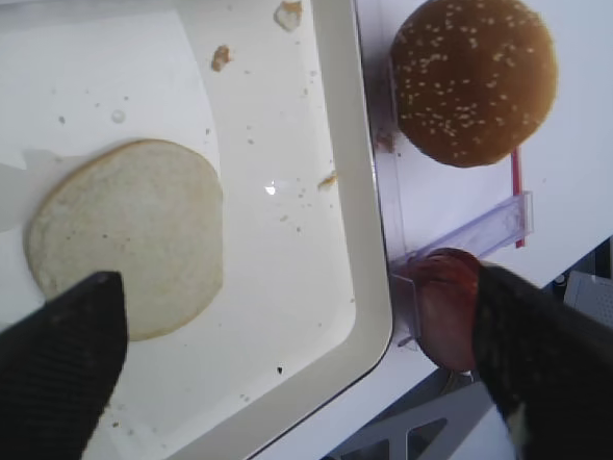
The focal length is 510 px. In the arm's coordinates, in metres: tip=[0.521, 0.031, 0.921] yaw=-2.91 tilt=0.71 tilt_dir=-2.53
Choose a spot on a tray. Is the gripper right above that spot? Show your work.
Tray: pixel (82, 70)
Spot straight below the gripper: (107, 222)
Offset right in the image ≈ -0.006 m
Offset up in the image ≈ 0.065 m
Image right, in the arm's axes = (cos(yaw), sin(yaw)) = (cos(-2.91), sin(-2.91)) = (-0.973, -0.230)
Image up, in the arm's axes = (-sin(yaw), cos(yaw)) = (0.230, -0.973)
Move = offset right × image right + offset up × image up = -0.006 × (-0.973, -0.230) + 0.065 × (0.230, -0.973) = (0.021, -0.062) m
New position = tip + move = (0.521, 0.031) + (0.021, -0.062) = (0.542, -0.031) m
Length of the move = √(0.021² + (-0.062)²) = 0.065 m
Lined up (within 0.02 m)? 0.065 ≥ 0.02, so no
